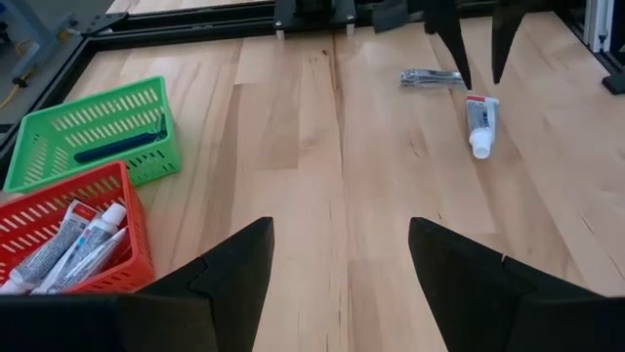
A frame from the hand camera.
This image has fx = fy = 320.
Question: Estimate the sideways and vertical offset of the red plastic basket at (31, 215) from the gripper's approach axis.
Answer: Left: 27.0 cm and down: 7.4 cm.

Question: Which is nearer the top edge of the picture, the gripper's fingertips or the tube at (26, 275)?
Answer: The gripper's fingertips.

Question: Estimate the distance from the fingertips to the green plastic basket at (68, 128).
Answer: About 39.6 cm.

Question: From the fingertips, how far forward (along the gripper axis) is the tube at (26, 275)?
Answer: About 12.8 cm.

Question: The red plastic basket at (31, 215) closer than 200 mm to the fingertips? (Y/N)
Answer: N.

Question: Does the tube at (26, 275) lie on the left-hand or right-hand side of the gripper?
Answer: Left.

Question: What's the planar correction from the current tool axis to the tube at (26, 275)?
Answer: Left: 25.9 cm and down: 11.5 cm.

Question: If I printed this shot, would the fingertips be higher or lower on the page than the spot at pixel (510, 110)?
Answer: Lower.

